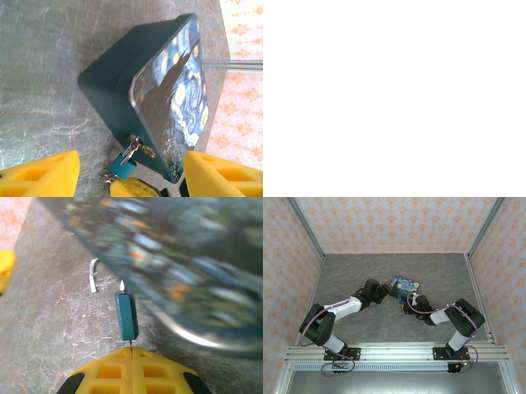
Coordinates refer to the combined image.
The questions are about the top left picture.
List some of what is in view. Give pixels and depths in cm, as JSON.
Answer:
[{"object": "table", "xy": [41, 62], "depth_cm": 13.4}, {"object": "tin", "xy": [119, 94], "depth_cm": 11.9}]

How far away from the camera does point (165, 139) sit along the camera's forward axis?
164mm

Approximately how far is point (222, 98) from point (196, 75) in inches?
23.94

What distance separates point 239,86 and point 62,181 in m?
0.794

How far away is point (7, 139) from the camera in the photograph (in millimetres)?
125

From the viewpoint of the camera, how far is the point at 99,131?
0.638ft

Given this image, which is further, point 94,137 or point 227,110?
point 227,110

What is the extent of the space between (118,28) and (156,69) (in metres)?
0.091

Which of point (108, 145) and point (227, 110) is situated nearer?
point (108, 145)

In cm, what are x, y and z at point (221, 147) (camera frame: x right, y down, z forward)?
(36.9, 19.5, 64.2)

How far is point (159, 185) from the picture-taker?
349 millimetres

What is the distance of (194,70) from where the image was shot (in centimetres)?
18.9

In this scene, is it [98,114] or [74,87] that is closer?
[74,87]

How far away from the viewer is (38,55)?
0.131 meters

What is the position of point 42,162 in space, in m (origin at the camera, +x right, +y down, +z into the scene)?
(-0.041, 0.030, 0.075)

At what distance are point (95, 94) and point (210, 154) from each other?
0.665 meters

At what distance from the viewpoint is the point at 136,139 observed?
16.4 cm

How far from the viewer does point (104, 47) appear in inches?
7.06
